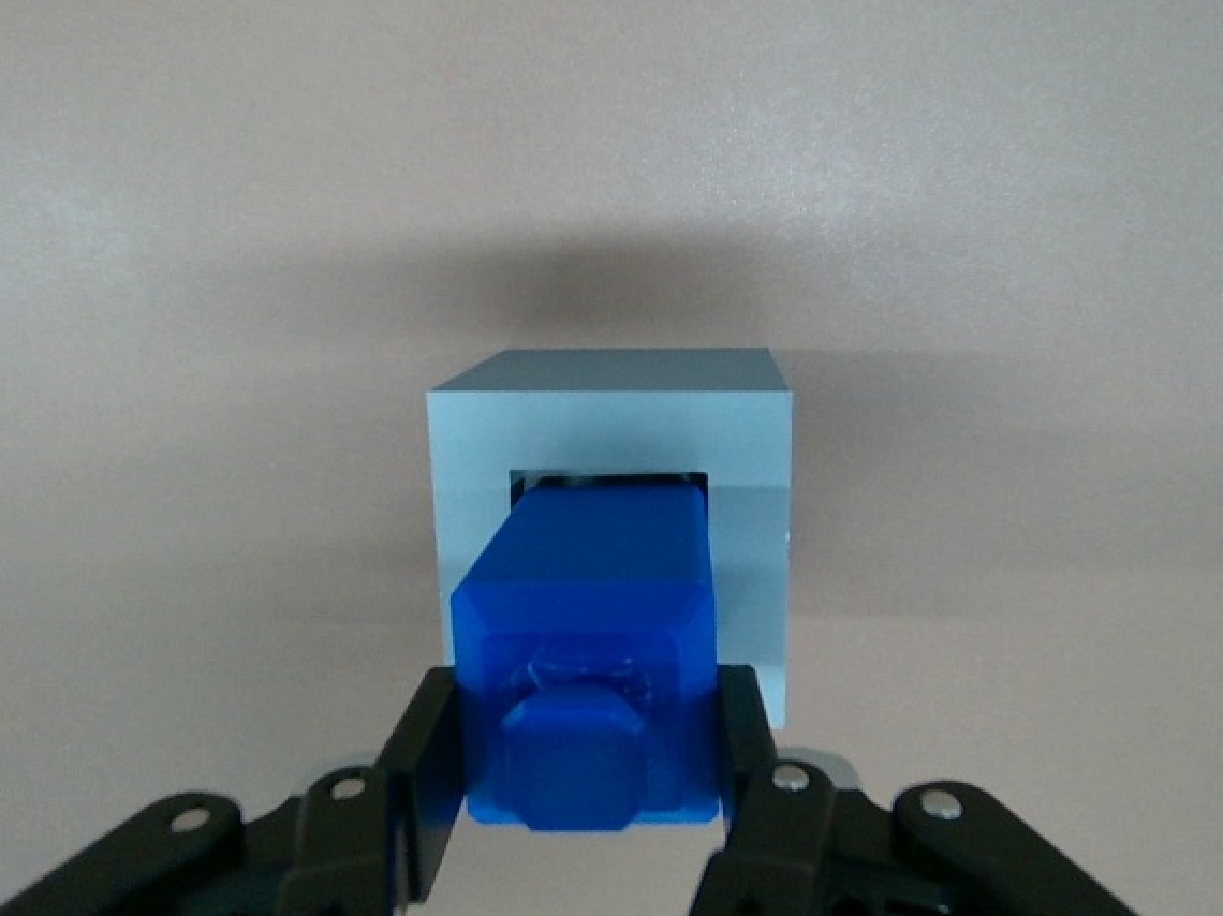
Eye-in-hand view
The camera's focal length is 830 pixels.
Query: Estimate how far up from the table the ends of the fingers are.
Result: 13.5 centimetres
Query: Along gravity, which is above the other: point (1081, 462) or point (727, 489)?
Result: point (727, 489)
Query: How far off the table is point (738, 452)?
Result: 7.7 centimetres
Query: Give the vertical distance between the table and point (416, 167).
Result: 0.0 centimetres
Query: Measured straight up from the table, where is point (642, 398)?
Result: 7.6 centimetres
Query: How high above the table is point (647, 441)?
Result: 7.7 centimetres
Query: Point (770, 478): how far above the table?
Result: 7.7 centimetres
